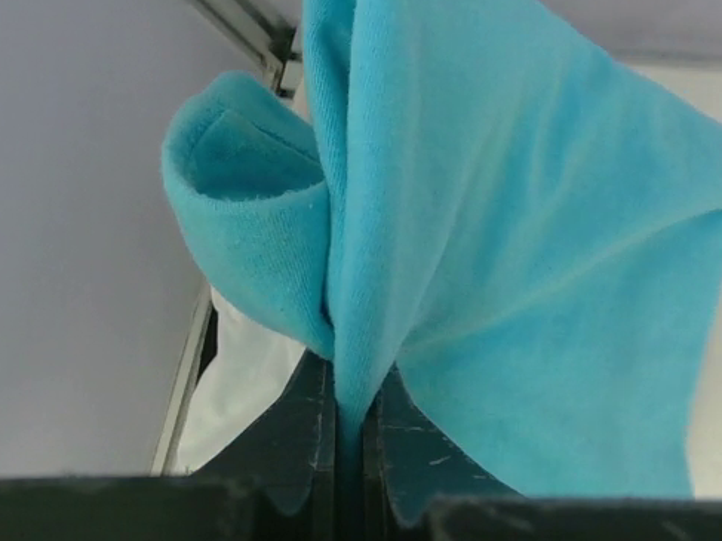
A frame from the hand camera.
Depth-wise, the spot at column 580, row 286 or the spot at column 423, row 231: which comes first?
The spot at column 423, row 231.
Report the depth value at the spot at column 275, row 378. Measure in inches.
13.2 in.
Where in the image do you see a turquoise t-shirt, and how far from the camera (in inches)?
column 513, row 269, 6.8 in
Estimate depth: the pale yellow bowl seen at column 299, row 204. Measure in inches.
No pale yellow bowl in view, so I can't say.
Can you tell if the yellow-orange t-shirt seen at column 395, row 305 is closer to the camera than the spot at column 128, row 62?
This photo doesn't show any yellow-orange t-shirt.
